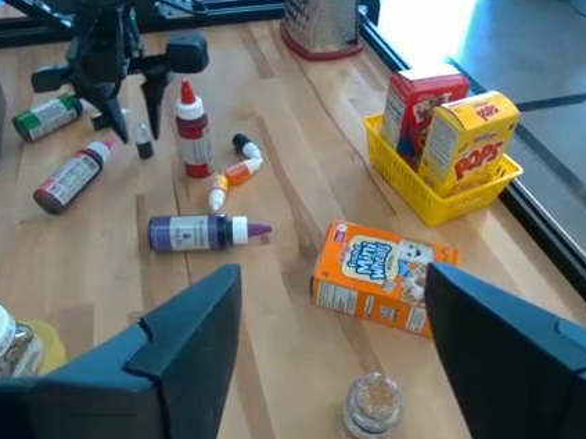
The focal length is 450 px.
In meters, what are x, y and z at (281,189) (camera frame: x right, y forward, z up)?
(-0.013, 0.525, 0.036)

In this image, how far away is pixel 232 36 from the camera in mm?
779

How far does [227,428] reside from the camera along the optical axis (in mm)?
346

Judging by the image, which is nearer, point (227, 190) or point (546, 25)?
point (227, 190)

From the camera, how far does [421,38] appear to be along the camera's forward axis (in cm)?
261.2

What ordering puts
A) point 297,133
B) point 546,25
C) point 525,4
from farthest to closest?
1. point 525,4
2. point 546,25
3. point 297,133

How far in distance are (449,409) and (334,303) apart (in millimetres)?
125

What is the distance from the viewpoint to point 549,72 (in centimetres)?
238.7

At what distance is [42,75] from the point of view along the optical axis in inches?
18.73

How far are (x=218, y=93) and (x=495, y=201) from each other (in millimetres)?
405

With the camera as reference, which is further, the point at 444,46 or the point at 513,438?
the point at 444,46

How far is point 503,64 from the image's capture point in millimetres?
2434

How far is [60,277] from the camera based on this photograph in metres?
0.44

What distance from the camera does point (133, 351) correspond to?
0.214 ft

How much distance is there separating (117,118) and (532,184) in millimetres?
1723

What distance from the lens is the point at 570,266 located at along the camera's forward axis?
17.28 inches

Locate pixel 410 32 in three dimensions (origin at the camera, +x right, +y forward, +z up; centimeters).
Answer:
(70.9, 266.5, 112.6)

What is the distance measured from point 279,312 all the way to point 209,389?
0.34 m

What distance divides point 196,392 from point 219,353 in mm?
13

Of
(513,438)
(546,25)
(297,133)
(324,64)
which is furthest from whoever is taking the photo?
(546,25)

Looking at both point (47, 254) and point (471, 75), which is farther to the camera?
point (471, 75)

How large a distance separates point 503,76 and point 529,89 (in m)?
0.15

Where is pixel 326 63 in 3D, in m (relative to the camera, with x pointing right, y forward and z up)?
(0.054, 0.726, 0.255)
